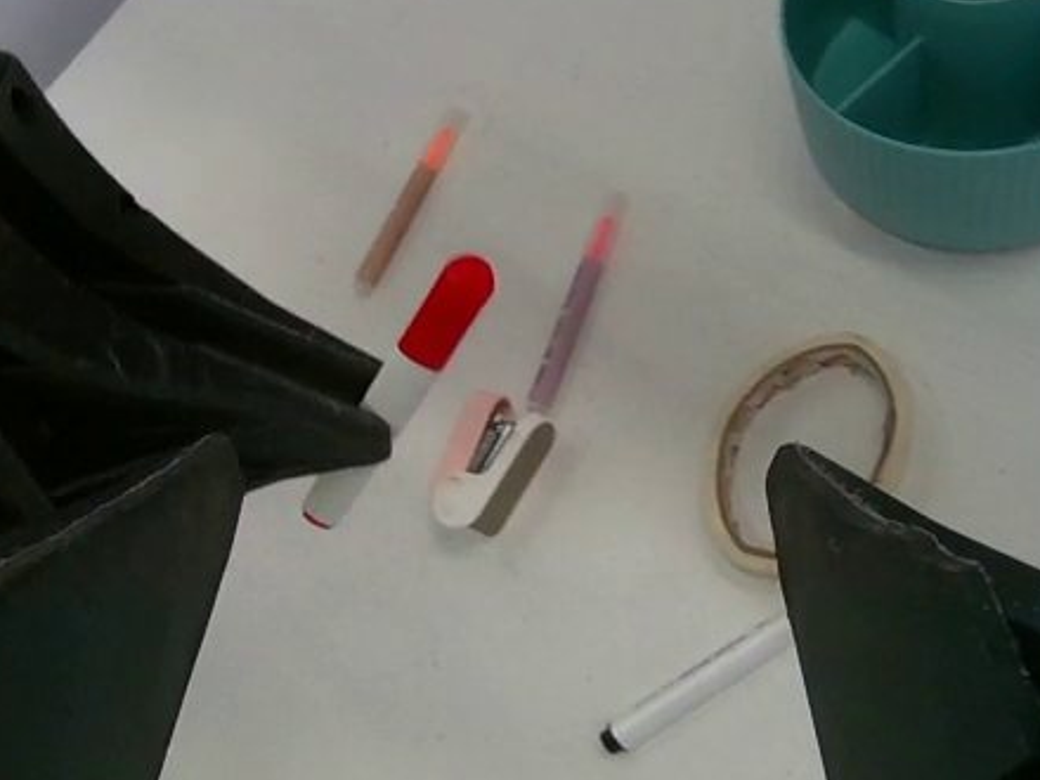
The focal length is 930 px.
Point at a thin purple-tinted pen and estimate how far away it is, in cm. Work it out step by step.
Pixel: (601, 244)
Edge pixels: (537, 410), (619, 195)
Size in pixels = √((619 - 537)² + (410 - 195)²) = 230 px
True size ≈ 12.0 cm
Depth = focal length · true size / size in pixels = 930 · 12.0 / 230 = 48.5 cm
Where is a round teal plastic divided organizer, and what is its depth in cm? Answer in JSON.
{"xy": [970, 109], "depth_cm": 36.1}
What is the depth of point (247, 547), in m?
0.48
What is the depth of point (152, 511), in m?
0.12
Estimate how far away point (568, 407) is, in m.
0.44
